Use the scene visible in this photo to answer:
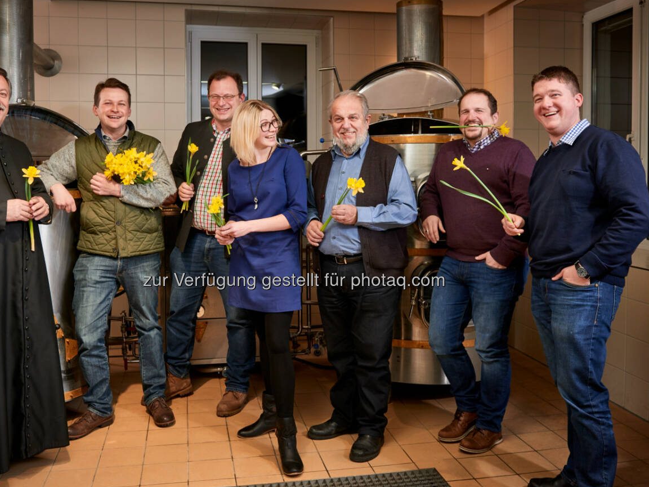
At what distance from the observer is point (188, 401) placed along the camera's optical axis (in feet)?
10.9

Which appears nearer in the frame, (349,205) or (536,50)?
(349,205)

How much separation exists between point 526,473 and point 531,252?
3.04ft

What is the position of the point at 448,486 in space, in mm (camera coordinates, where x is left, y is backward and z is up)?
(-462, -2367, -904)

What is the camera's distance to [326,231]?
256 cm

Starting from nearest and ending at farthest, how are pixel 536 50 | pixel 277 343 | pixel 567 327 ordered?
1. pixel 567 327
2. pixel 277 343
3. pixel 536 50

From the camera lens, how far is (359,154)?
257cm

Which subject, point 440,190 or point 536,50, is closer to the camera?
point 440,190

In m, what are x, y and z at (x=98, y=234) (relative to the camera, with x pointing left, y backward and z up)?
(1.02, -2.79, 0.04)

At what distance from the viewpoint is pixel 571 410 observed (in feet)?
7.00

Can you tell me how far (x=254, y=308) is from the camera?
7.88 ft

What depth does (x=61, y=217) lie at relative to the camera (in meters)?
2.89

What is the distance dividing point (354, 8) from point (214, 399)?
3.11 m

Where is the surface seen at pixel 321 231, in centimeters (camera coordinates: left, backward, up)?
(1, -253, 5)

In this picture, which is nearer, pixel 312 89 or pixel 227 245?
pixel 227 245

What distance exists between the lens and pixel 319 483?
7.76 feet

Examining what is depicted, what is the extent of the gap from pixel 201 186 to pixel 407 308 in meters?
1.16

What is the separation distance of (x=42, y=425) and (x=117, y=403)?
823mm

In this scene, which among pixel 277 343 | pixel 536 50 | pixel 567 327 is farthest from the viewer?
pixel 536 50

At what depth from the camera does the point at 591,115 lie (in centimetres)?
452

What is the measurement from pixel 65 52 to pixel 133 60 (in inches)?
18.9

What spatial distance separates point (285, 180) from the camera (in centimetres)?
245

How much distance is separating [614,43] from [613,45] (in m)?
0.02
